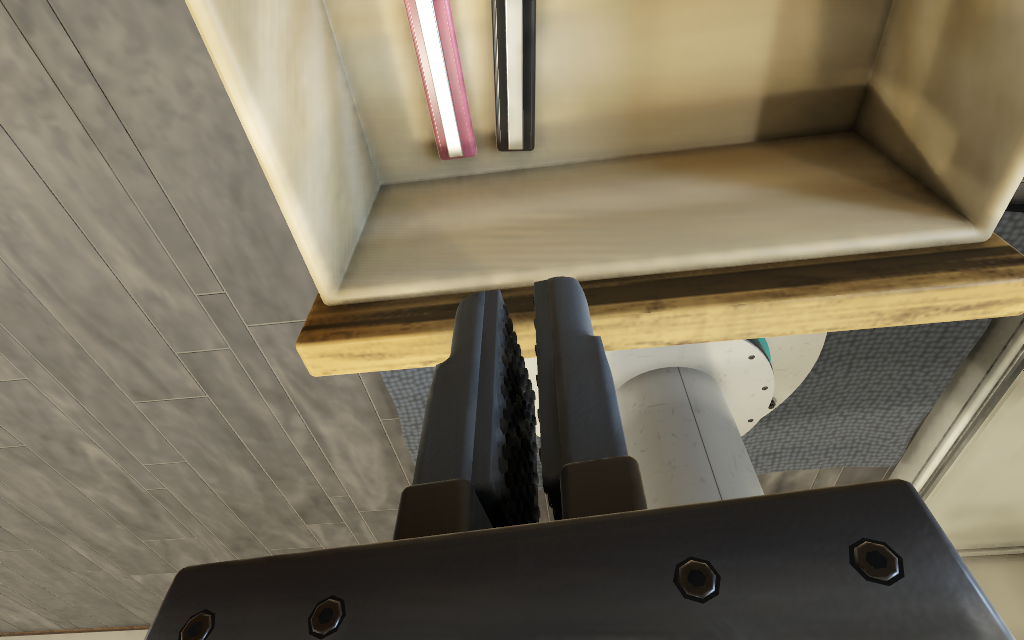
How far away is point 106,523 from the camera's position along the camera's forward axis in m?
1.295

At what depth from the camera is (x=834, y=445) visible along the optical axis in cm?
107.0

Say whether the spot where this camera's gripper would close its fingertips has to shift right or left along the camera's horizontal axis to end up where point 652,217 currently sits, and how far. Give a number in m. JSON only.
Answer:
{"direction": "right", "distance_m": 0.044}

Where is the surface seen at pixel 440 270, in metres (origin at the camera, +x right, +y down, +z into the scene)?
(-0.024, -0.017, 0.176)

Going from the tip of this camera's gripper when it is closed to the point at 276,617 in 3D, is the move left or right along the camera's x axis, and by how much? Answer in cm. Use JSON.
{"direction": "left", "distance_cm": 3.4}

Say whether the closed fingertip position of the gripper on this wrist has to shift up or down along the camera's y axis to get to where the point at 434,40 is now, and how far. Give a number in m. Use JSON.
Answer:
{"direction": "up", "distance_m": 0.105}

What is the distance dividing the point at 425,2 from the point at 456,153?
54 mm

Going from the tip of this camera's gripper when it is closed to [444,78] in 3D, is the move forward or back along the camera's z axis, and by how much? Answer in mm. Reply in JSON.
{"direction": "forward", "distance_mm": 63}

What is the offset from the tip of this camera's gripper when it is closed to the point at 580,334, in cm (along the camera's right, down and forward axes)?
(0.8, -0.3, -3.0)

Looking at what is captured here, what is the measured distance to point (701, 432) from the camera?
0.649m

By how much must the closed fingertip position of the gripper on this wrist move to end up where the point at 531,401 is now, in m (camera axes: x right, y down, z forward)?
(-0.001, 0.015, 0.002)

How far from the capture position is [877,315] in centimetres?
15.9

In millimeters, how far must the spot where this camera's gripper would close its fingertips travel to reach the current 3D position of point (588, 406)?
46

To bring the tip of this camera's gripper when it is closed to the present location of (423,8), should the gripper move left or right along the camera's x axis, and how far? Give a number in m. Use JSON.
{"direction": "left", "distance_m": 0.036}

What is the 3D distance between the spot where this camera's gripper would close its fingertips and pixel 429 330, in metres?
0.046

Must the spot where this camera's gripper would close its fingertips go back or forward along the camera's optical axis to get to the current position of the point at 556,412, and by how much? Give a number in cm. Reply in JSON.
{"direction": "back", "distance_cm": 4.3}

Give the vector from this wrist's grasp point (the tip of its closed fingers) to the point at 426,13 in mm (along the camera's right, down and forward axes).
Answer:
(-35, -111, 49)

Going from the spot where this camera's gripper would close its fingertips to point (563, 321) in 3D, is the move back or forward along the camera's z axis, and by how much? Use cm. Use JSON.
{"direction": "back", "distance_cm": 2.7}
